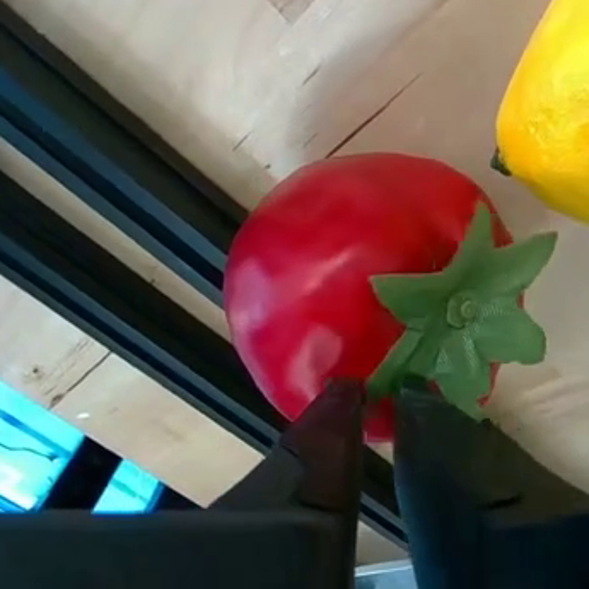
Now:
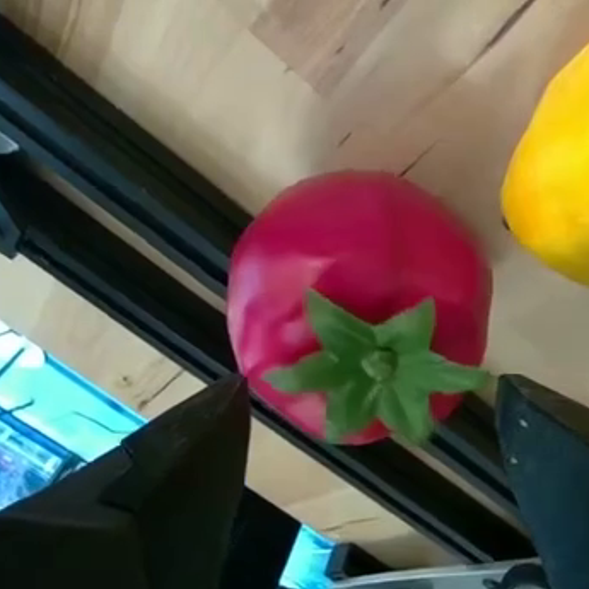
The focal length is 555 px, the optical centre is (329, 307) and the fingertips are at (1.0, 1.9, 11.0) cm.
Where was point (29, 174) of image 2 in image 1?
out of view
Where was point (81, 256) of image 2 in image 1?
out of view
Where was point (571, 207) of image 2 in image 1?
out of view
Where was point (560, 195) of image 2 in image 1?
[584, 105]
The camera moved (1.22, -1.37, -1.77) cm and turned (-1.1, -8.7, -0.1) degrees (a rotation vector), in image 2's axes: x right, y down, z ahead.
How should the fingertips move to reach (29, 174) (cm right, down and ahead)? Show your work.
Match in image 1: out of view, so can't triangulate
Depth ≈ 19.7 cm
Right of the camera ≈ -10.8 cm
Down from the camera ≈ -4.7 cm
From the fingertips = (right, down, depth) − fingertips = (-10.8, -4.7, 19.7) − (1.0, 1.9, 11.0) = (-11.8, -6.6, 8.7) cm
Between the fingers? no
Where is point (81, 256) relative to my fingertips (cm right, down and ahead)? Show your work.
Match in image 1: out of view, so can't triangulate
Depth ≈ 20.5 cm
Right of the camera = (x − centre x) × depth / focal length = (81 − 329) × 20.5 / 555 = -9.2 cm
Down from the camera = (y − centre y) × depth / focal length = (256 − 307) × 20.5 / 555 = -1.9 cm
From the fingertips = (right, down, depth) − fingertips = (-9.2, -1.9, 20.5) − (1.0, 1.9, 11.0) = (-10.2, -3.8, 9.5) cm
Between the fingers? no
